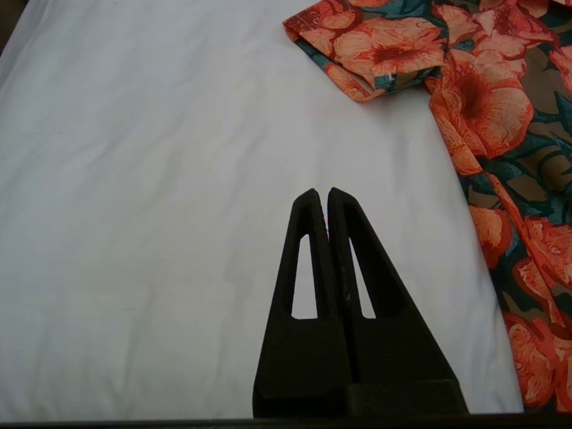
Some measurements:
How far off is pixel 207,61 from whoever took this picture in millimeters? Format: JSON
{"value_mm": 395}
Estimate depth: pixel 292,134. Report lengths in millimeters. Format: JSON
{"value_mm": 345}
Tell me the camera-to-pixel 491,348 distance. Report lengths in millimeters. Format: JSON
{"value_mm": 258}
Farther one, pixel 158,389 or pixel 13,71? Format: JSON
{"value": "pixel 13,71"}
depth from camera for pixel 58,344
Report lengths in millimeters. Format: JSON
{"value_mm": 273}
